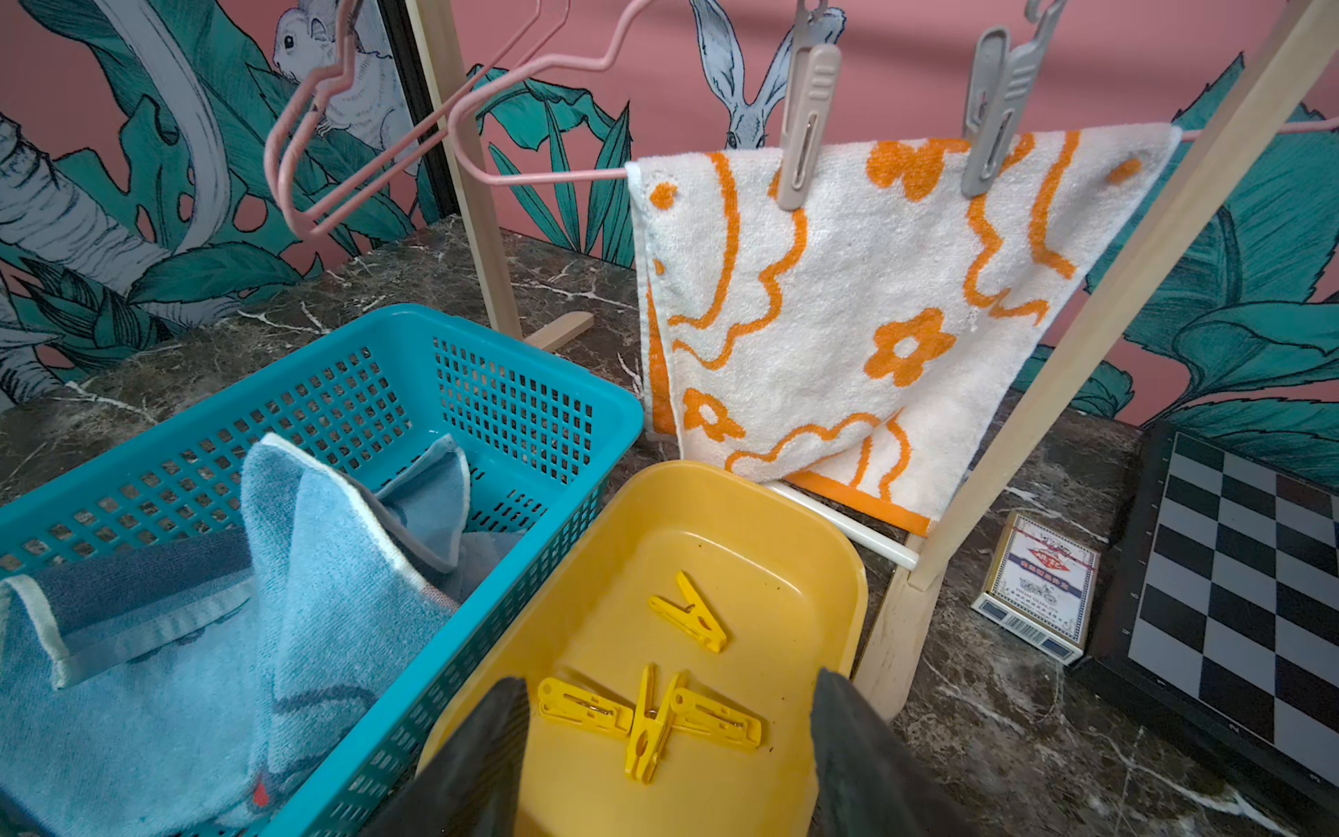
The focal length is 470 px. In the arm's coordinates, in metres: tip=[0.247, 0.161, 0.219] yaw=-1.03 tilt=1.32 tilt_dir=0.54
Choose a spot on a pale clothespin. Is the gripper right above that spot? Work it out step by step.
Pale clothespin: pixel (1001, 79)
Spot straight below the gripper: below the picture
Gap right in the picture ≈ 0.120 m
Gap up in the picture ≈ 0.173 m
Picture right, in the arm's axes = (cos(yaw), sin(yaw)) = (cos(-1.03), sin(-1.03)) = (0.515, -0.857)
Picture up, in the arm's axes = (-sin(yaw), cos(yaw)) = (0.857, 0.515)
Move = gap right * picture right + gap up * picture up = 0.120 * (0.515, -0.857) + 0.173 * (0.857, 0.515) = (0.210, -0.014) m
New position = tip + move = (0.247, 0.161) + (0.210, -0.014) = (0.457, 0.147) m
Length of the move = sqrt(0.210^2 + (-0.014)^2) = 0.210 m
Lined up (within 0.02 m)? 0.210 >= 0.02, so no
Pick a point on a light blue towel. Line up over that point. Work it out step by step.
Light blue towel: pixel (188, 736)
Spot straight below the gripper: below the picture
Gap right in the picture ≈ -0.239 m
Gap up in the picture ≈ 0.042 m
Picture right, in the arm's axes = (cos(yaw), sin(yaw)) = (cos(-1.03), sin(-1.03)) = (0.515, -0.857)
Picture up, in the arm's axes = (-sin(yaw), cos(yaw)) = (0.857, 0.515)
Move = gap right * picture right + gap up * picture up = -0.239 * (0.515, -0.857) + 0.042 * (0.857, 0.515) = (-0.087, 0.226) m
New position = tip + move = (0.247, 0.161) + (-0.087, 0.226) = (0.160, 0.387) m
Length of the move = sqrt((-0.087)^2 + 0.226^2) = 0.242 m
Lined up to begin with (within 0.02 m)? 0.242 >= 0.02, so no
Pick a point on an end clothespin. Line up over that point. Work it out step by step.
End clothespin: pixel (694, 620)
Spot straight below the gripper: below the picture
Gap right in the picture ≈ 0.025 m
Gap up in the picture ≈ 0.117 m
Picture right, in the arm's axes = (cos(yaw), sin(yaw)) = (cos(-1.03), sin(-1.03)) = (0.515, -0.857)
Picture up, in the arm's axes = (-sin(yaw), cos(yaw)) = (0.857, 0.515)
Move = gap right * picture right + gap up * picture up = 0.025 * (0.515, -0.857) + 0.117 * (0.857, 0.515) = (0.113, 0.039) m
New position = tip + move = (0.247, 0.161) + (0.113, 0.039) = (0.360, 0.200) m
Length of the move = sqrt(0.113^2 + 0.039^2) = 0.120 m
Lined up to begin with (within 0.02 m)? 0.120 >= 0.02, so no
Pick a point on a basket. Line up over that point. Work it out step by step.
Basket: pixel (411, 376)
Spot straight below the gripper: below the picture
Gap right in the picture ≈ -0.221 m
Gap up in the picture ≈ 0.297 m
Picture right, in the arm's axes = (cos(yaw), sin(yaw)) = (cos(-1.03), sin(-1.03)) = (0.515, -0.857)
Picture up, in the arm's axes = (-sin(yaw), cos(yaw)) = (0.857, 0.515)
Move = gap right * picture right + gap up * picture up = -0.221 * (0.515, -0.857) + 0.297 * (0.857, 0.515) = (0.141, 0.342) m
New position = tip + move = (0.247, 0.161) + (0.141, 0.342) = (0.388, 0.503) m
Length of the move = sqrt(0.141^2 + 0.342^2) = 0.370 m
Lined up to begin with (within 0.02 m)? 0.370 >= 0.02, so no
